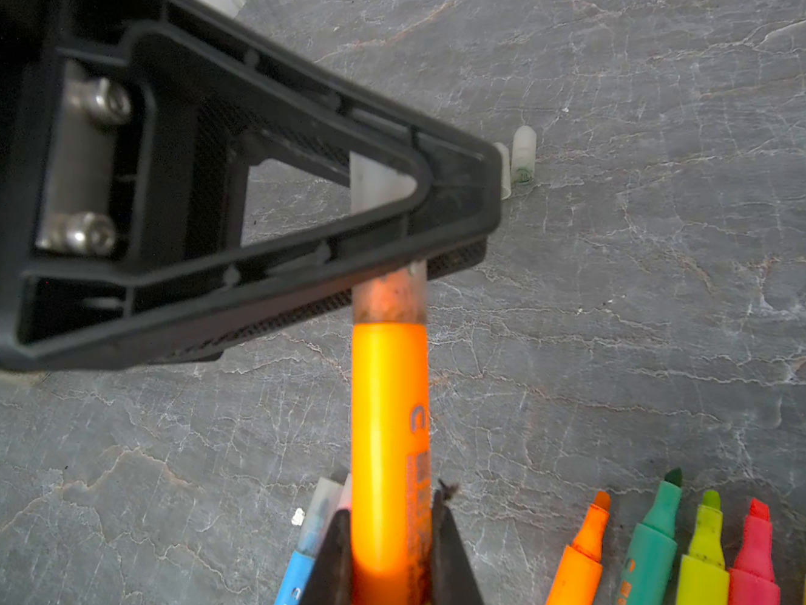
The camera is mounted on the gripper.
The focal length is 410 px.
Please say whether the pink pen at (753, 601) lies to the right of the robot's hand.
yes

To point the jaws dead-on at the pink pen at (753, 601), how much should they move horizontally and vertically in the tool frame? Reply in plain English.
The alignment correction needed for the pink pen at (753, 601) in the end effector's frame is 13.1 cm right and 6.9 cm down.

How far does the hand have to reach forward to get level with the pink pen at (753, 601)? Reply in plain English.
Only counting the approach direction, the pink pen at (753, 601) is forward of the fingertip plane by 2.3 cm.

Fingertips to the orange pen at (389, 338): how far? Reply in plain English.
Measured at the fingertips, my distance to the orange pen at (389, 338) is 4.8 cm.

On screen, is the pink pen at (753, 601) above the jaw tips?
No.

